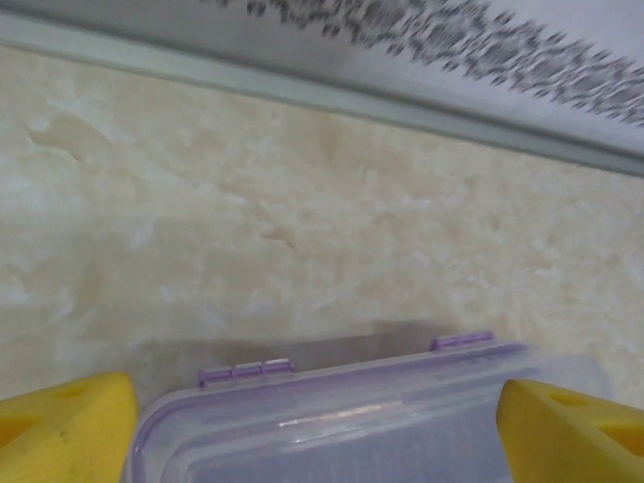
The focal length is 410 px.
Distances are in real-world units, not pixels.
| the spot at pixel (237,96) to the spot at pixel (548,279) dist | 35.2 centimeters |
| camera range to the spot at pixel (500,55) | 35.2 centimeters |
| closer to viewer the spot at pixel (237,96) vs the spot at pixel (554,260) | the spot at pixel (237,96) |
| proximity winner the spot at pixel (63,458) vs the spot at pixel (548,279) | the spot at pixel (63,458) |
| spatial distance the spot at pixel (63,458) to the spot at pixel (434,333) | 31.5 centimeters |
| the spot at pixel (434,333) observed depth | 34.7 centimeters |
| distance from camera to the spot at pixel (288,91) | 34.6 centimeters |
